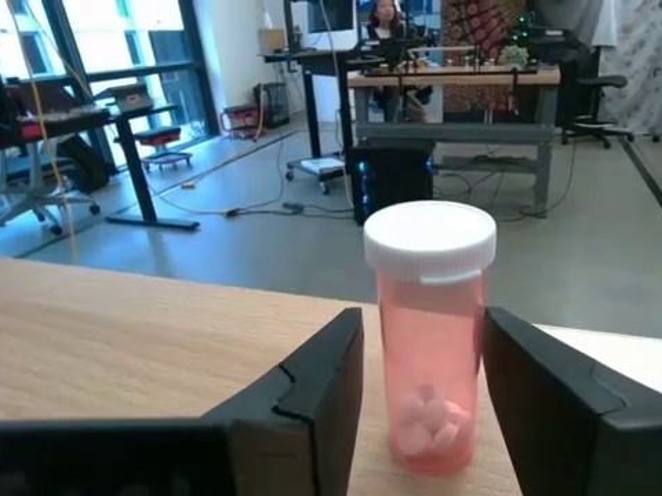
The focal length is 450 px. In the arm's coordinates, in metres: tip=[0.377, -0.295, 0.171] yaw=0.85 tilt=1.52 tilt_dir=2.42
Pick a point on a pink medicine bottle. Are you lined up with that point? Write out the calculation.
Pink medicine bottle: pixel (430, 239)
Spot straight below the gripper: (430, 323)
Gap right in the picture ≈ -0.001 m
Gap up in the picture ≈ -0.013 m (as if seen from straight overhead; perspective puts the point's pixel above the landing spot)
Picture right, in the arm's axes = (cos(yaw), sin(yaw)) = (cos(0.85), sin(0.85)) = (0.660, 0.751)
Picture up, in the arm's axes = (-sin(yaw), cos(yaw)) = (-0.751, 0.660)
Move = gap right * picture right + gap up * picture up = -0.001 * (0.660, 0.751) + (-0.013) * (-0.751, 0.660) = (0.009, -0.009) m
New position = tip + move = (0.377, -0.295) + (0.009, -0.009) = (0.386, -0.304) m
Distance to move = sqrt(0.009^2 + (-0.009)^2) = 0.013 m
Lined up (within 0.02 m)? 0.013 < 0.02, so yes
